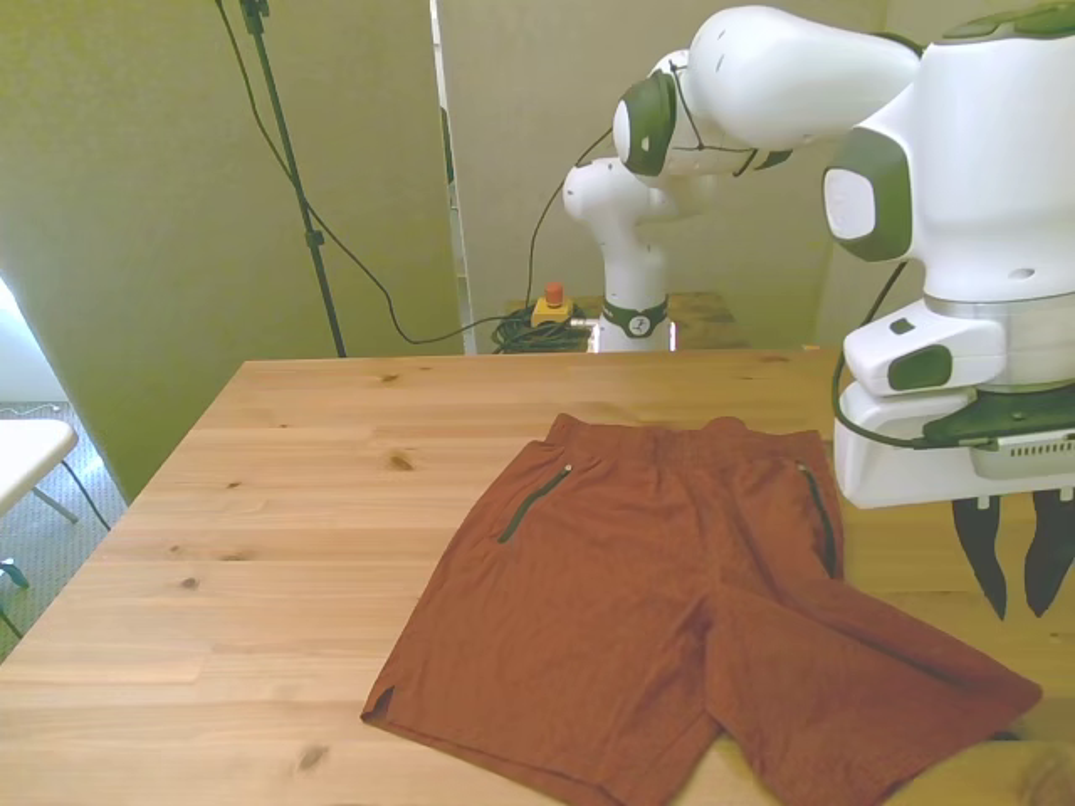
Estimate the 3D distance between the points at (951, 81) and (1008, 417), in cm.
18.3
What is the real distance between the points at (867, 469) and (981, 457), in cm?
6.0
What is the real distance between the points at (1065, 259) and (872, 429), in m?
0.123
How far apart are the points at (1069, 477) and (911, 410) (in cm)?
9.5
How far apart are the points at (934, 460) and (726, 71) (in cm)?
37.8
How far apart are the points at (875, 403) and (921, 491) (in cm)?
6.7
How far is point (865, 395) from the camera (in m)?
0.382
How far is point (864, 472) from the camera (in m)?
0.400
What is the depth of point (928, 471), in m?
0.392
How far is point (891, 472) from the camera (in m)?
0.397
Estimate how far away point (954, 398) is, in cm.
36.4
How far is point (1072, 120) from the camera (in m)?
0.297
